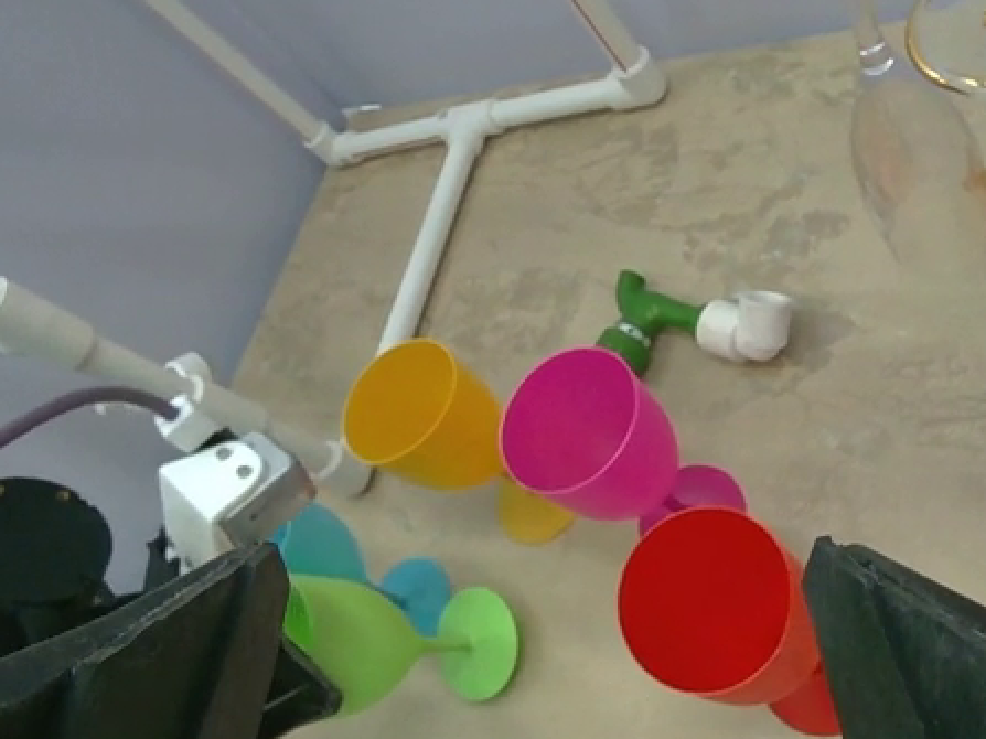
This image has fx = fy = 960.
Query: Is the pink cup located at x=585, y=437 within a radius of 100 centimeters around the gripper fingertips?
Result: Yes.
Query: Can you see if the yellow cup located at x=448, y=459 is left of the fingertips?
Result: Yes.
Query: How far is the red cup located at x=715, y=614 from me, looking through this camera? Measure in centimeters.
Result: Approximately 46.0 centimeters.
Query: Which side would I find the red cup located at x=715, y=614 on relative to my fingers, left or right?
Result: Right.
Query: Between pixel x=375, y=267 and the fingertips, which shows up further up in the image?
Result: Pixel x=375, y=267.
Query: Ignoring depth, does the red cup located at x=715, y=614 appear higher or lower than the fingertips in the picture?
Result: Lower.
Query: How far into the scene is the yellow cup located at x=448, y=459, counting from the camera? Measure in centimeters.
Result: Approximately 57.3 centimeters.
